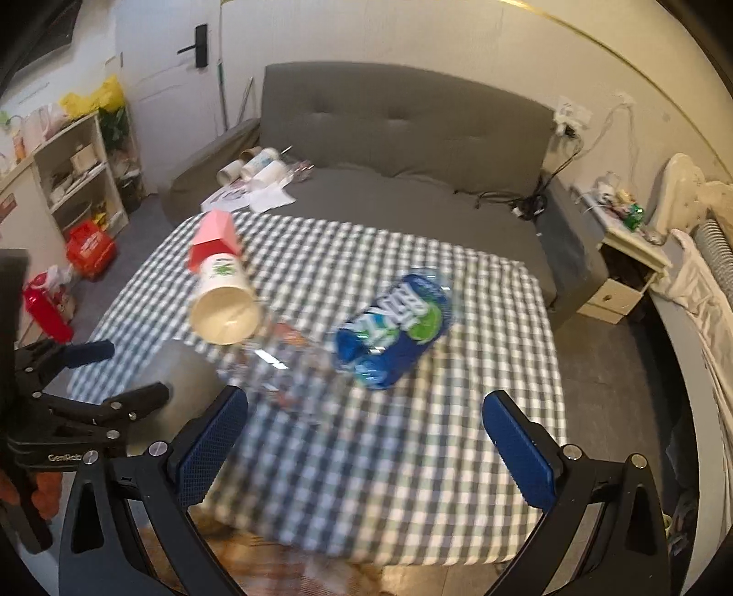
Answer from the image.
From this vantage point, how far off is the checked table at (412, 458) in centimeters? Return JSON.
=> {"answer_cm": 20.7}
Estimate depth: the spot at pixel (259, 348). Measure in centimeters. Return JSON.
=> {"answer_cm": 26.1}
Let me know how far beyond the spot at pixel (329, 422) the spot at pixel (150, 272) sits along the viewing direction. Measure in centimeters. Return JSON.
=> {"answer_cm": 9.3}
How far does the camera sit from the spot at pixel (434, 375) in centimeters? Return JSON.
=> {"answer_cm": 25.9}
